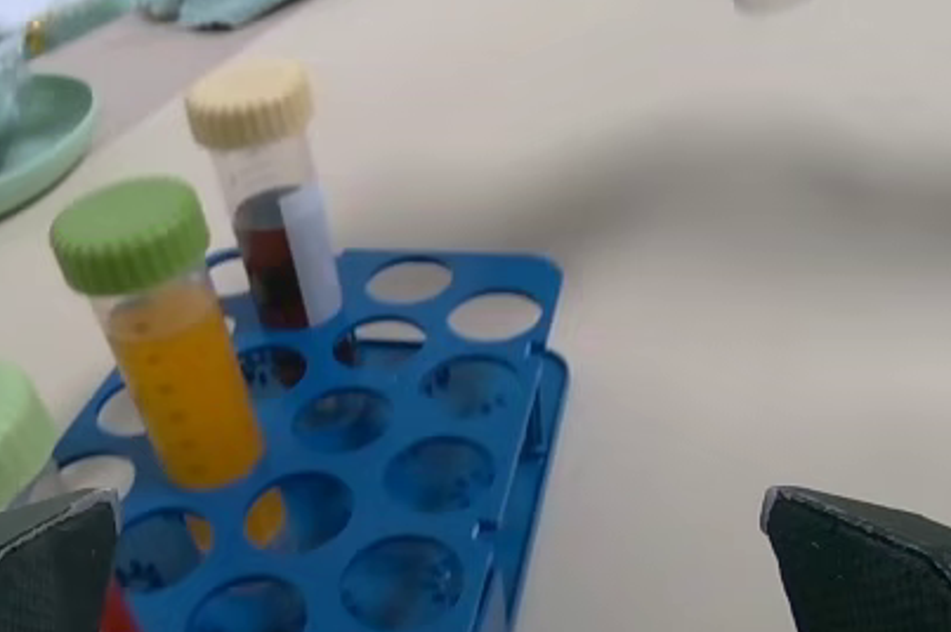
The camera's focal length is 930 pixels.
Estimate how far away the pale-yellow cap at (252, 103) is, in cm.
25.2
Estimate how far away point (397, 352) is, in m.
0.28
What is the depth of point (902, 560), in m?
0.08
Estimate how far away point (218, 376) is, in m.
0.22
